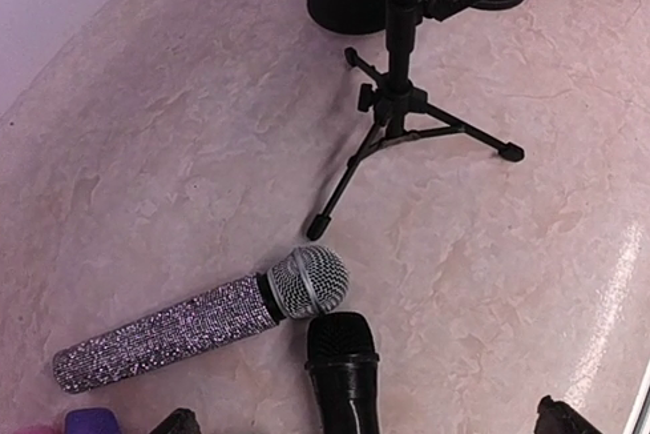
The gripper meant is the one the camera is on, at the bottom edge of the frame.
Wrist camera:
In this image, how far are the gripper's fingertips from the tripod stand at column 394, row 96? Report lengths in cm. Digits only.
26.3
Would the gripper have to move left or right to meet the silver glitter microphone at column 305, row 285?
left
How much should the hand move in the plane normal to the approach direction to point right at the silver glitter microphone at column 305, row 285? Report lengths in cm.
left 3.9, then down 9.6
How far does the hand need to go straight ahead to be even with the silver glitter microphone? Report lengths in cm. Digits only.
18.6
